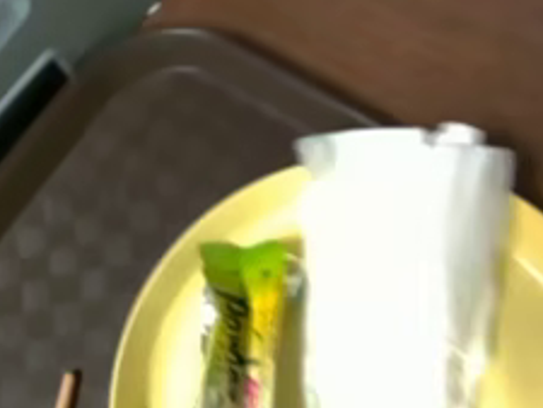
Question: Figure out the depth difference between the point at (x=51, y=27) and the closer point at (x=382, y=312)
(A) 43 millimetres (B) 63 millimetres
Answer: (A)

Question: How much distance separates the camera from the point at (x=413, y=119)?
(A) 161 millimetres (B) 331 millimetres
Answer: (B)

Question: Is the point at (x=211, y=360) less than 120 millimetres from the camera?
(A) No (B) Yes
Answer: (A)

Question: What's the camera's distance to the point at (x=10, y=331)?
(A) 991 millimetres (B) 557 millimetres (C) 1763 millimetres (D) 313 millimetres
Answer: (D)

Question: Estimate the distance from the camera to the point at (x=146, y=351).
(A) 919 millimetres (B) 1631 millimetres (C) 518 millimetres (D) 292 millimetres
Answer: (D)

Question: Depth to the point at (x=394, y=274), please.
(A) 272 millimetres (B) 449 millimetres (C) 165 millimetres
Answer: (A)

